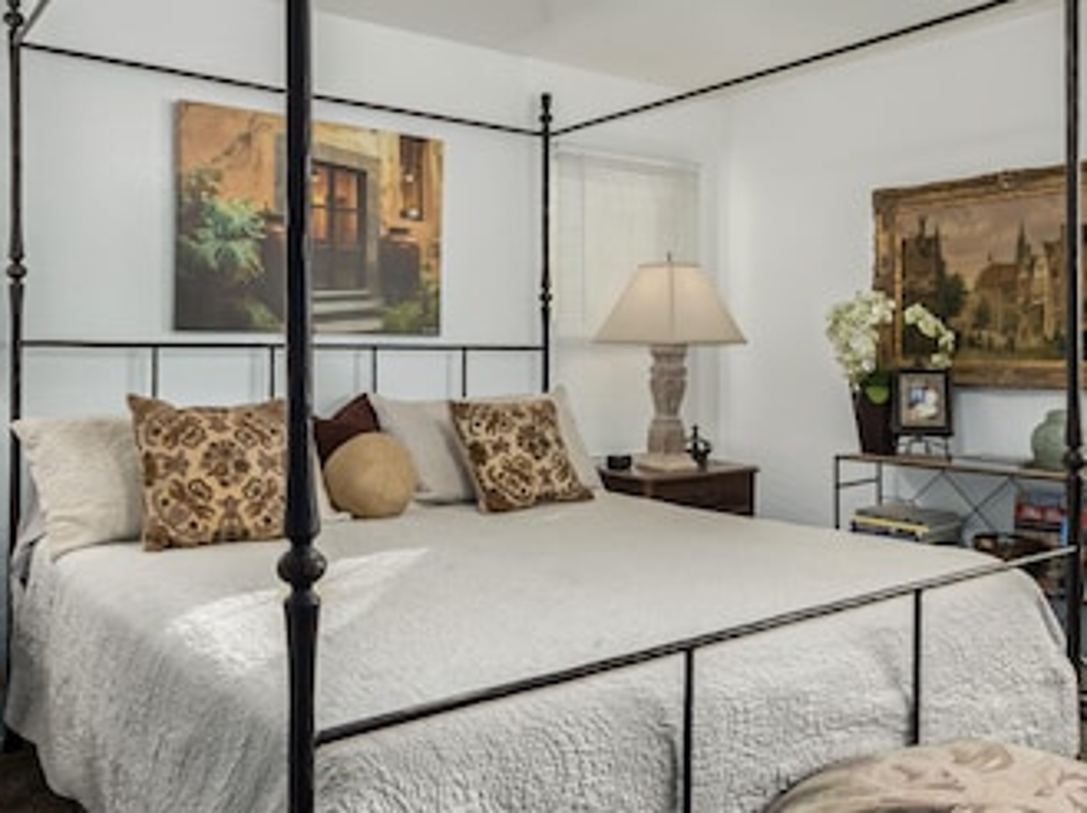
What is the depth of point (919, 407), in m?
3.895
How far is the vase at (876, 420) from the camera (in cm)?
401.2
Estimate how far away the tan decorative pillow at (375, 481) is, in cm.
293.4
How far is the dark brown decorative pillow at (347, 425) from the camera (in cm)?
323.2
